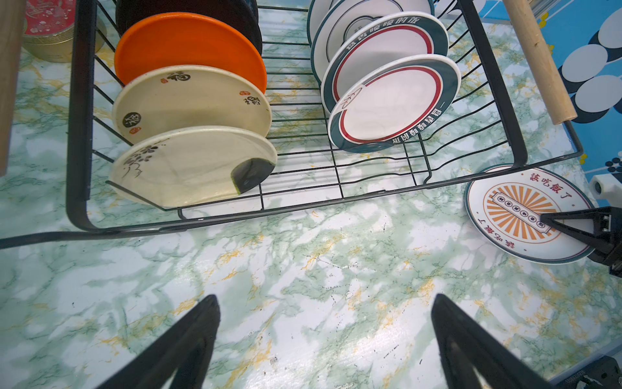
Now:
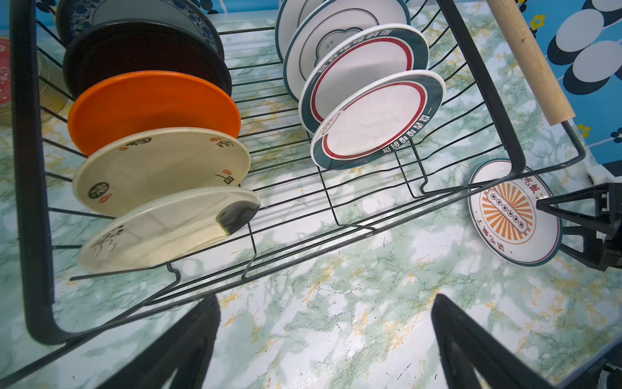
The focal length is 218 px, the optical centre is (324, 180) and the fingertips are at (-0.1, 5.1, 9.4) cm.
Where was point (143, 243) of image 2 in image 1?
[163, 179]
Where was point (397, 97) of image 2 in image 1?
[415, 84]
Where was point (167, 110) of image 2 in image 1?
[202, 58]
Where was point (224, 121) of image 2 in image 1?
[252, 79]
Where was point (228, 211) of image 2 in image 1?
[244, 167]
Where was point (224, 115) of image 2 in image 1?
[253, 76]
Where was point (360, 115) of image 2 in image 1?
[379, 97]
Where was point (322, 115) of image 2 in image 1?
[341, 94]
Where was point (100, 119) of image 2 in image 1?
[143, 55]
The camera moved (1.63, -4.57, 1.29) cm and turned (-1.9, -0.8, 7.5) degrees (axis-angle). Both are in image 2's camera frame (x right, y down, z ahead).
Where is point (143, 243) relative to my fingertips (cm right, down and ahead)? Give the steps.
In image 1: (163, 179)
Lens distortion: small, but non-square pixels can throw off triangulation
Depth ≈ 21.7 cm
Right of the camera ≈ -18.1 cm
Down from the camera ≈ 5.9 cm
From the fingertips = (right, down, depth) − fingertips = (-18.1, 5.9, 21.7) − (-0.1, 5.1, 9.4) = (-18.0, 0.8, 12.3) cm
Between the fingers? no
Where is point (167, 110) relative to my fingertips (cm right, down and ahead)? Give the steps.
In image 1: (202, 58)
Lens distortion: small, but non-square pixels can throw off triangulation
Depth ≈ 22.7 cm
Right of the camera ≈ -16.5 cm
Down from the camera ≈ -6.9 cm
From the fingertips = (right, down, depth) − fingertips = (-16.5, -6.9, 22.7) − (-0.1, 5.1, 9.4) = (-16.4, -12.0, 13.3) cm
Between the fingers? no
